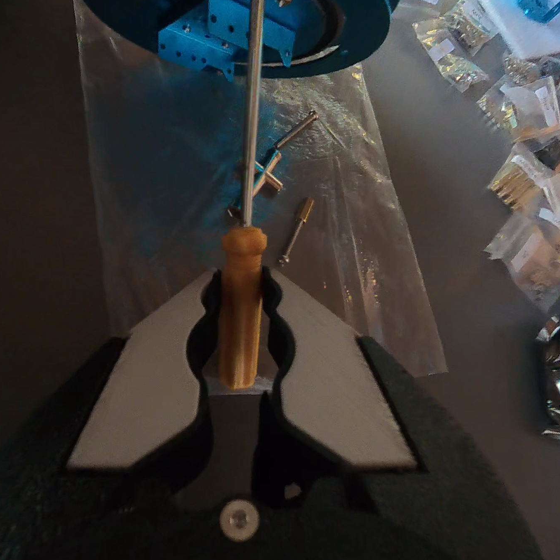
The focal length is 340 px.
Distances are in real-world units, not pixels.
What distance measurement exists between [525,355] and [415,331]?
3.14 inches

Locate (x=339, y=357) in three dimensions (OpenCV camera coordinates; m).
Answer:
(0.015, 0.021, 0.088)

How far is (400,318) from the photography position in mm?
198

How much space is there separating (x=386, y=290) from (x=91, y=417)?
0.554 feet

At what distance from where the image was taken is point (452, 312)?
0.698ft

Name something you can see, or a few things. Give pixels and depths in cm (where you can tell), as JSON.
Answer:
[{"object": "blue perforated bracket", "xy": [211, 37]}, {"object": "brass standoff", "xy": [307, 210], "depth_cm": 19.2}, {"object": "screwdriver", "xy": [239, 316], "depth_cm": 12.9}]

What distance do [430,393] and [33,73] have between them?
0.262 m

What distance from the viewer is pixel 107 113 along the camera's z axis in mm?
169

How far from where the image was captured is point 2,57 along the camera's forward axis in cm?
15.8

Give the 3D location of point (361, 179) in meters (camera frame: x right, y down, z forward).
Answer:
(0.048, -0.059, 0.218)

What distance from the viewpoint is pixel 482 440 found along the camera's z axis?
7.61 inches

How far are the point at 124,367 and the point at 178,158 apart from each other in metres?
0.129

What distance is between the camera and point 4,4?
0.166m

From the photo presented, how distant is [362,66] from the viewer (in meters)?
0.248

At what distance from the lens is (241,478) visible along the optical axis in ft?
0.464
